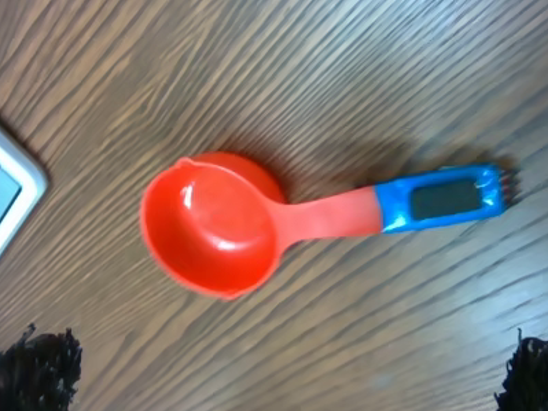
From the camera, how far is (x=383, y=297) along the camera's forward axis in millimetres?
211

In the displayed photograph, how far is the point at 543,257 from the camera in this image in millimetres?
173

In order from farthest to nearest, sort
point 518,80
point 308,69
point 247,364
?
1. point 247,364
2. point 308,69
3. point 518,80

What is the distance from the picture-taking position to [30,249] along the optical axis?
0.310m

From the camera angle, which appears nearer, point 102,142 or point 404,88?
point 404,88

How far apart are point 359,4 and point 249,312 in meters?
0.167

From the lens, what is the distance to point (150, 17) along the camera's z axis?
20.1 centimetres

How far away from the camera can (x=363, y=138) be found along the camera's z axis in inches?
7.23

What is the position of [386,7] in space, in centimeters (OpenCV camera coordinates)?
(4.1, -7.3, 16.0)

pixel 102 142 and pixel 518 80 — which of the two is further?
pixel 102 142

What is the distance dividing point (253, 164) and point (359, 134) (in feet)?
0.155

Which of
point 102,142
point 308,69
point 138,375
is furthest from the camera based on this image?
point 138,375

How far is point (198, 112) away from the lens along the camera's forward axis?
211 mm

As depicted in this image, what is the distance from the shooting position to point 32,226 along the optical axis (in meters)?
0.299

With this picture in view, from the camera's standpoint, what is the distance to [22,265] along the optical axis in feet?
1.059

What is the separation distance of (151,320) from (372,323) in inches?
5.70

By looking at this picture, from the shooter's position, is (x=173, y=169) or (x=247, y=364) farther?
(x=247, y=364)

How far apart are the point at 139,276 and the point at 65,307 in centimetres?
8.5

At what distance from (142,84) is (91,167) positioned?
0.065 m

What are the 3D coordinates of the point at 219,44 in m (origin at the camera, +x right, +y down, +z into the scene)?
(-0.024, -0.070, 0.193)

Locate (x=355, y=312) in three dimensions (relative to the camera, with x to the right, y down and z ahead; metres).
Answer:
(0.041, 0.053, 0.222)

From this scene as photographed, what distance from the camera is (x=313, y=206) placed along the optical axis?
0.178 m

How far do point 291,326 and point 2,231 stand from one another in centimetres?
19.3
